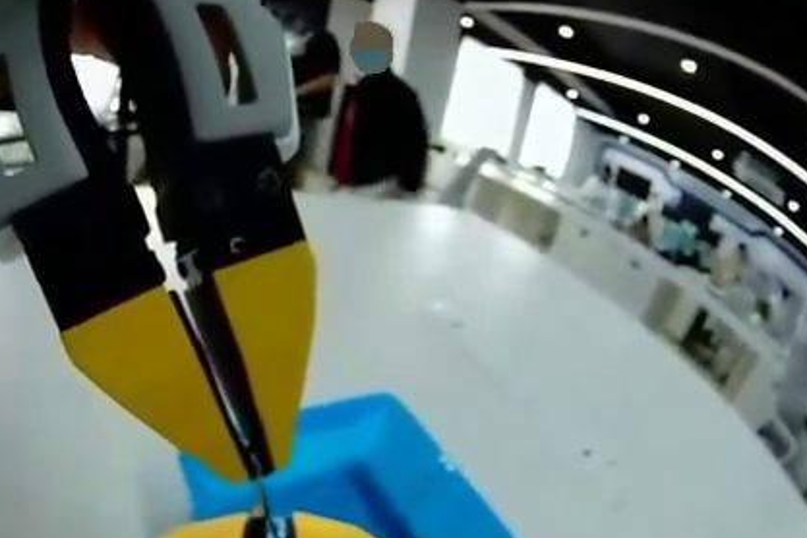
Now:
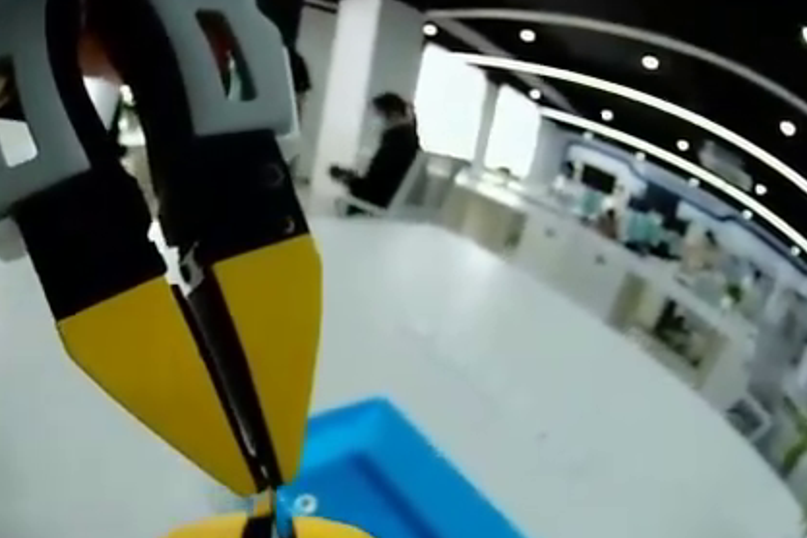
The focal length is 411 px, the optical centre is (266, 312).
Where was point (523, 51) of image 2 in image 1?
[561, 48]
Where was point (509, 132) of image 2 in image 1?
[545, 131]
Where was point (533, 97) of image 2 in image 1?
[570, 97]
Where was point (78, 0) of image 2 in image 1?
on the gripper
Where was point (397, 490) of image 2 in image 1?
[400, 519]
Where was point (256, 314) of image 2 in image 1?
moved
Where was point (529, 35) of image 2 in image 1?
[567, 32]
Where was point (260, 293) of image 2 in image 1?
moved
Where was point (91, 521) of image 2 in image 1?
[9, 520]
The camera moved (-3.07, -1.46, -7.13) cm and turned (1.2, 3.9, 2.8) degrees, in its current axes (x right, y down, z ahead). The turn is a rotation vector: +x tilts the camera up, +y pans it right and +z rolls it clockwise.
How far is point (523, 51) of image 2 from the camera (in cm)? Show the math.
In image 1: (561, 48)
Lens distortion: too large to triangulate
Depth by eye ≈ 300.1 cm
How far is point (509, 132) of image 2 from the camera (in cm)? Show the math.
In image 1: (545, 131)
Lens distortion: too large to triangulate
Depth by eye ≈ 380.4 cm
